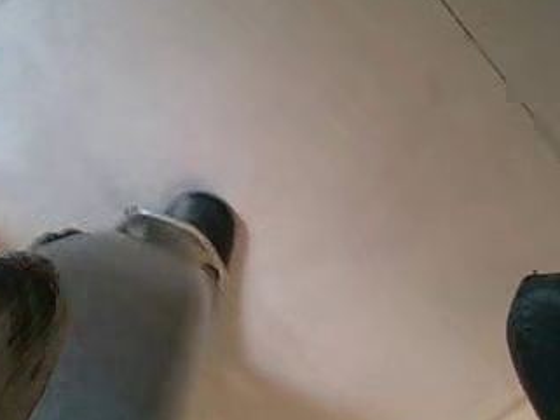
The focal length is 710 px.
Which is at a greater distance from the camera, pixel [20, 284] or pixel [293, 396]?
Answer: pixel [293, 396]
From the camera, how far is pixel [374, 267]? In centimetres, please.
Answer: 62.5
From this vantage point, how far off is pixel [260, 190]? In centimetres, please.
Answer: 61.3
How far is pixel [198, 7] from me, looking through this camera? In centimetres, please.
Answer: 59.4
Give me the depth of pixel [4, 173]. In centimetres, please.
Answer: 60.8
